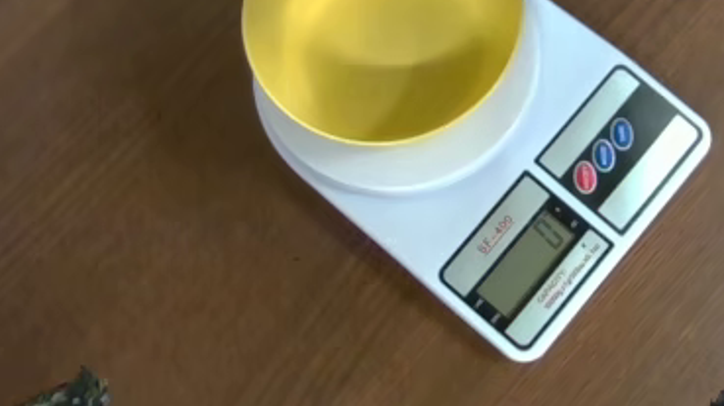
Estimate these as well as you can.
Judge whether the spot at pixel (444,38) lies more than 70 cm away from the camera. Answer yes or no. no
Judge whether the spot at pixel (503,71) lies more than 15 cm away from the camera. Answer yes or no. yes
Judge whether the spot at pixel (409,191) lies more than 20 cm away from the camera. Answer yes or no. yes
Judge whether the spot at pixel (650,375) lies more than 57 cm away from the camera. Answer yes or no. no
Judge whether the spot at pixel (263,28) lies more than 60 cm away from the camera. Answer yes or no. no
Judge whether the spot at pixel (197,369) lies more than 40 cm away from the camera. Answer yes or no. no
